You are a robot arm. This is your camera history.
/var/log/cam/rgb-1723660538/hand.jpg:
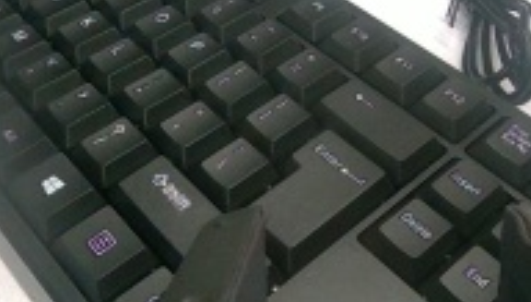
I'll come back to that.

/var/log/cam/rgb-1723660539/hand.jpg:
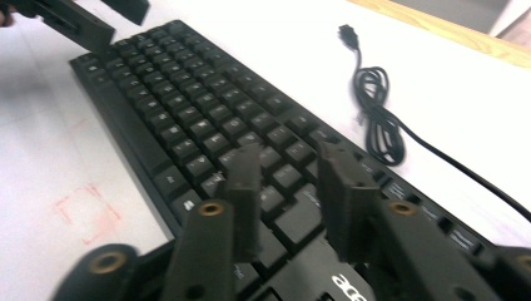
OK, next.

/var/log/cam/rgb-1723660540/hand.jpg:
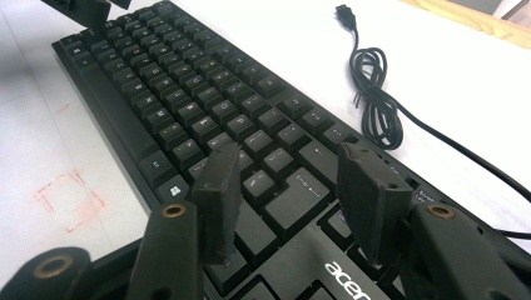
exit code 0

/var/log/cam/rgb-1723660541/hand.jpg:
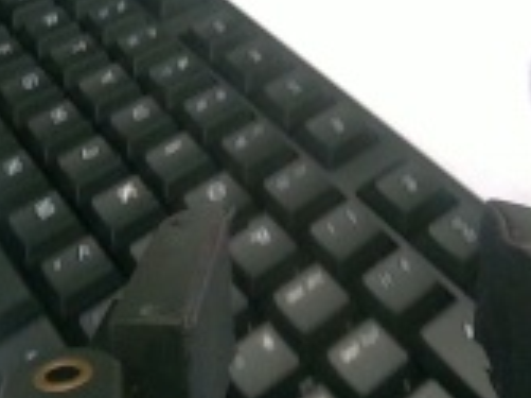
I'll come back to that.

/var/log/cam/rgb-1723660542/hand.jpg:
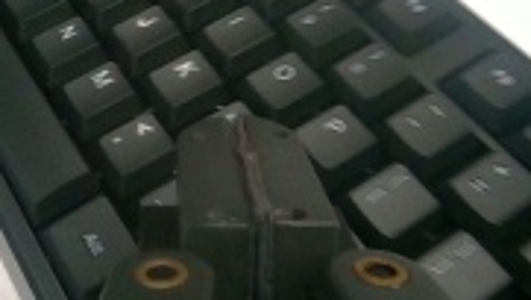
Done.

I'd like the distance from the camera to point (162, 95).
150 millimetres
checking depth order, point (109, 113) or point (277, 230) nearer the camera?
point (277, 230)
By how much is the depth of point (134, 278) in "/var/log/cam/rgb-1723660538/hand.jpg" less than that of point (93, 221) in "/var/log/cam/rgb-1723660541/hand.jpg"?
37 millimetres
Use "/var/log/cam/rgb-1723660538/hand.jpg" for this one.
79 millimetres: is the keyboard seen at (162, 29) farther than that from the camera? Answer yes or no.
yes
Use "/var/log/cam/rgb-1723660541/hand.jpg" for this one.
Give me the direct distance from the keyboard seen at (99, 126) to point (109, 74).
17 millimetres
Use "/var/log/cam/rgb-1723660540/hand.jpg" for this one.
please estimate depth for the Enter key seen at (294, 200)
144 millimetres
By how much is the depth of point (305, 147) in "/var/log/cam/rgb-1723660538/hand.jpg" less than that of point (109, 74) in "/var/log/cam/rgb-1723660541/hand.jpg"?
51 millimetres
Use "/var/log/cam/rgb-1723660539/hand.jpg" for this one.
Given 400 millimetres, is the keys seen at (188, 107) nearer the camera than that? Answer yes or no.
yes
